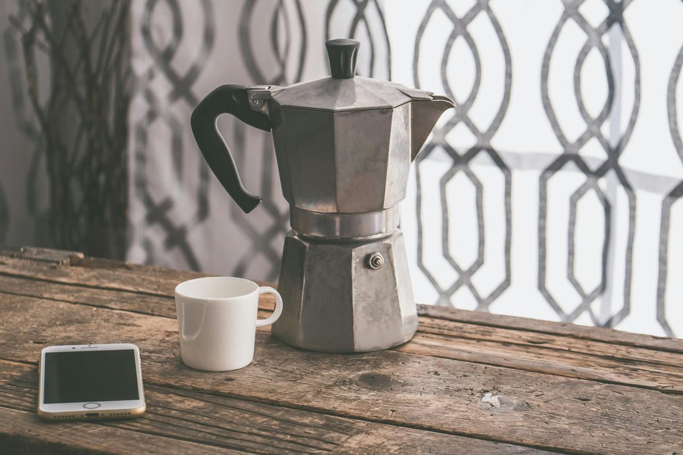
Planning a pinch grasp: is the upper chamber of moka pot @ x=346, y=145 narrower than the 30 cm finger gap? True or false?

True.

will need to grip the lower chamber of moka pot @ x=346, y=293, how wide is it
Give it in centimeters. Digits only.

9.5

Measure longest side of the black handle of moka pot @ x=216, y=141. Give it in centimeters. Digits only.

9.3

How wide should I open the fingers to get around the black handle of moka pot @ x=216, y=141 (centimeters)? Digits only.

5.4

